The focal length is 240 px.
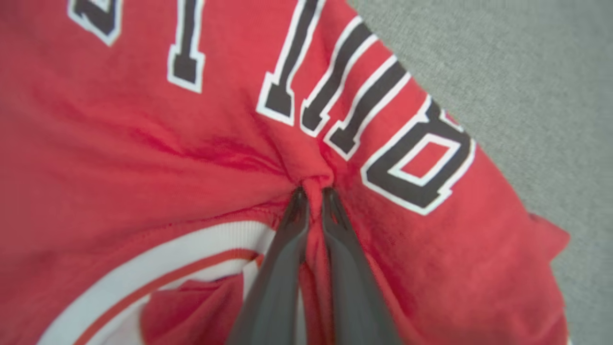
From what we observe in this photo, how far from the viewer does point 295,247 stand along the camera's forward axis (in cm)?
7.1

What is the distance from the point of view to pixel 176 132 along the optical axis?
0.292ft

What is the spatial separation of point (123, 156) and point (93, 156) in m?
0.01

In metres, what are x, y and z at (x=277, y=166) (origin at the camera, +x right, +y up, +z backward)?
(-0.011, 0.002, -0.095)

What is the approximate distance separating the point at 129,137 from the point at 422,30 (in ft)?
0.43

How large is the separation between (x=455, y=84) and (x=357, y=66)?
5.1 centimetres

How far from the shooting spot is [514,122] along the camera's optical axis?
10.7cm

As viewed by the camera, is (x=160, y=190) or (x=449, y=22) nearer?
(x=160, y=190)

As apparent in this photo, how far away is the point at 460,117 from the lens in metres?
0.10

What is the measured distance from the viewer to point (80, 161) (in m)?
0.08

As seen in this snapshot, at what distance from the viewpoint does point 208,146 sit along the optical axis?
9.2 centimetres

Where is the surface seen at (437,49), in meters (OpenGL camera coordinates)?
(0.060, 0.055, -0.105)

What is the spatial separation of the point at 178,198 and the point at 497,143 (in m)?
0.14

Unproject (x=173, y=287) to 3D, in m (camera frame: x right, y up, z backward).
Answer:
(-0.047, -0.042, -0.083)

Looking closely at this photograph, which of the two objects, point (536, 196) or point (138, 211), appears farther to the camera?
point (536, 196)

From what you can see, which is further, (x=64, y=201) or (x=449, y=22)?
(x=449, y=22)

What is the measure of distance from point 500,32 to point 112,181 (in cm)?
18.2

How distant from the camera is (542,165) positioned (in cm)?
10.8

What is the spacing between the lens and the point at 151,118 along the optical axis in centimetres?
8.8

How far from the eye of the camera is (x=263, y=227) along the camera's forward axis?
0.09 metres

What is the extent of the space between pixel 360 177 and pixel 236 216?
0.05 metres
